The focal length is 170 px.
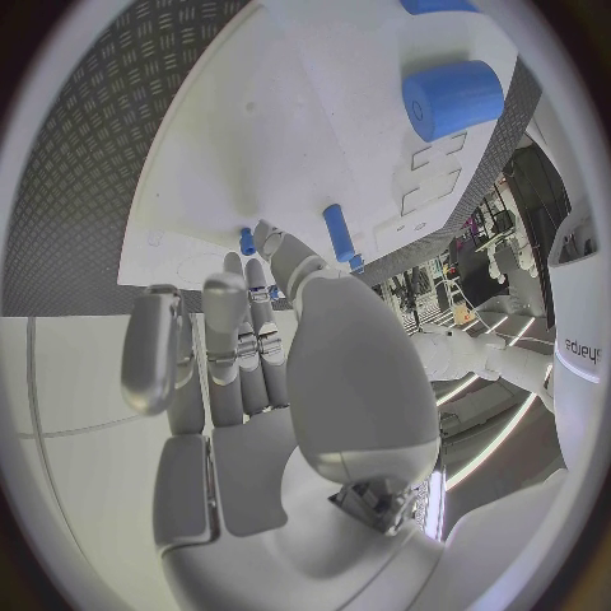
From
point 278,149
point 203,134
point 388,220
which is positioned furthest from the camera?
point 388,220

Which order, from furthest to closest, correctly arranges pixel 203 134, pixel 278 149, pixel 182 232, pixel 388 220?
pixel 388 220 > pixel 182 232 > pixel 278 149 > pixel 203 134

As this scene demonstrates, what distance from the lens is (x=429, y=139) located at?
6.5 centimetres

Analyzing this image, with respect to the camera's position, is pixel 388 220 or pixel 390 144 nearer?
pixel 390 144

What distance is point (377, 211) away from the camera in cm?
17.8

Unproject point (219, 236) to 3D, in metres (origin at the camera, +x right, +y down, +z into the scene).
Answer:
(-0.072, -0.049, 0.142)

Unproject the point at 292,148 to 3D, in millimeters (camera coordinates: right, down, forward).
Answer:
(-5, -76, 88)

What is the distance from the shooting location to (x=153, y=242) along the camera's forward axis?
11.3cm

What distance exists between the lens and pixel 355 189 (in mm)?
136

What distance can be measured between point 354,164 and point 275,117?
68 millimetres

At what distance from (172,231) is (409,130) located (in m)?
0.190

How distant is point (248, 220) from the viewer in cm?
13.7

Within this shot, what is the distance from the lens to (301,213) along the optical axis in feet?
0.492

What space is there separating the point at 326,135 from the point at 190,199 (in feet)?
0.309

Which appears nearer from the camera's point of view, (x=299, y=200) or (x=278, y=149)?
(x=278, y=149)

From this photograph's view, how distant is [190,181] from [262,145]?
48mm

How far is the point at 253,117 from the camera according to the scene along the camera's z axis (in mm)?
65

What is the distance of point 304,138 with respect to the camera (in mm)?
84

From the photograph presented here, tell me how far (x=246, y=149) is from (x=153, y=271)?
0.152m

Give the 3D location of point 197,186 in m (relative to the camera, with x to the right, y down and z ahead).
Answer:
(-0.065, -0.060, 0.089)

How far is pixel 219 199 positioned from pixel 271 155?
45 millimetres

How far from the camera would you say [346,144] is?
93mm
